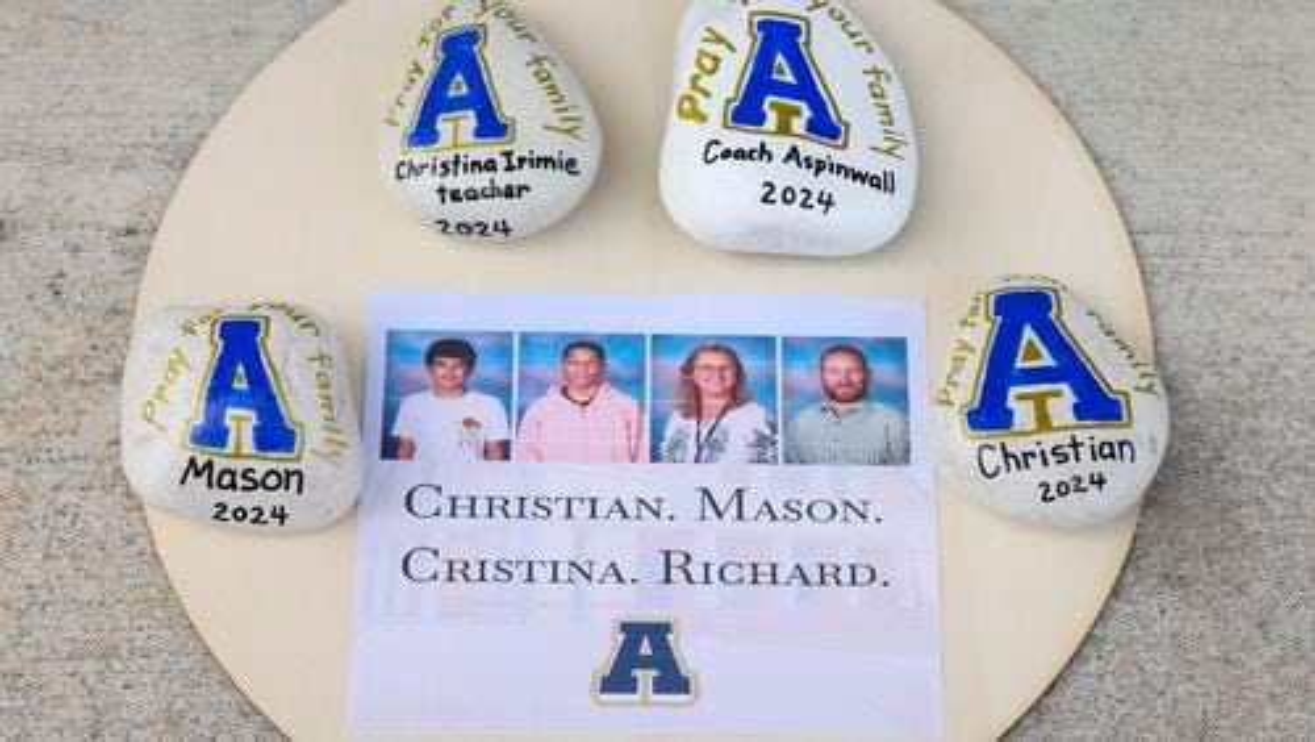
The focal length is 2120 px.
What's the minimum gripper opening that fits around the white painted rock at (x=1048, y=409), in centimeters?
About 10.8 centimeters

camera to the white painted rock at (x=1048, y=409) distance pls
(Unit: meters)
About 1.007 meters

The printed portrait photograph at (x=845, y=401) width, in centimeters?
About 7.5 centimeters

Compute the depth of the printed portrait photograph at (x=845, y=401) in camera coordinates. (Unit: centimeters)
About 105.5 centimeters

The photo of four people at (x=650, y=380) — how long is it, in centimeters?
About 25.6 centimeters

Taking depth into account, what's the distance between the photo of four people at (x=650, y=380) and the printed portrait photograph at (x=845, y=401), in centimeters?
About 9.8 centimeters

